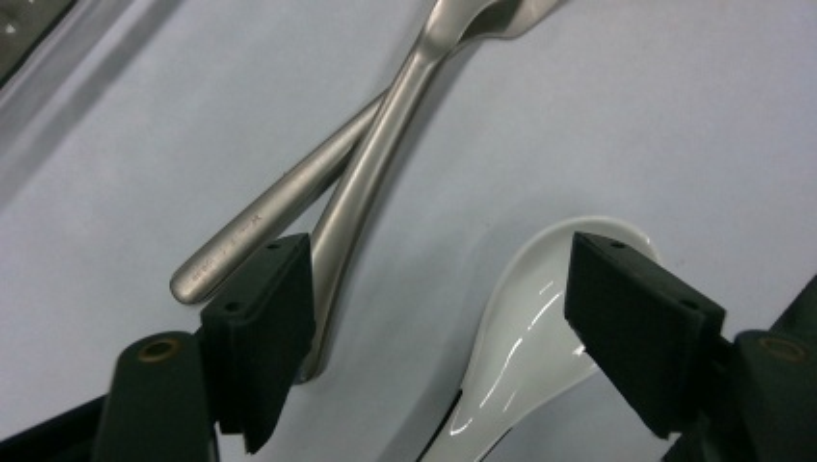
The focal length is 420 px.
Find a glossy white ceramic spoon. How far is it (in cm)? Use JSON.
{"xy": [528, 362], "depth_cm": 13.5}
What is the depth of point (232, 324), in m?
0.063
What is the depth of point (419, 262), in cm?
13.6
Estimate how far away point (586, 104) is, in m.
0.138
